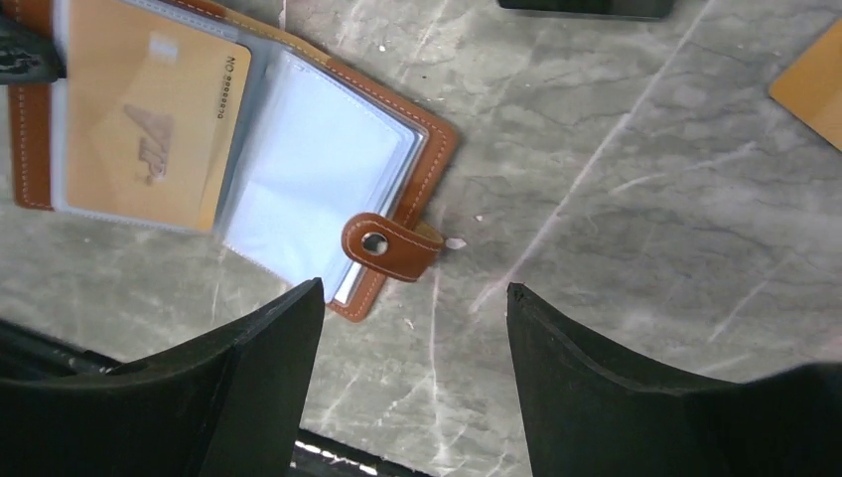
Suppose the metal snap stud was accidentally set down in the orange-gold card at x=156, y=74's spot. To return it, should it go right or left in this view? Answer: right
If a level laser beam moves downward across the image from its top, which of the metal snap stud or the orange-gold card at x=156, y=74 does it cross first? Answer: the orange-gold card
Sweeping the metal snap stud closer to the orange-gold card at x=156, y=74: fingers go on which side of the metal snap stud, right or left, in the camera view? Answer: right
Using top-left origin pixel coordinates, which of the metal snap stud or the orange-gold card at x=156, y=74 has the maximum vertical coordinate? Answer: the metal snap stud
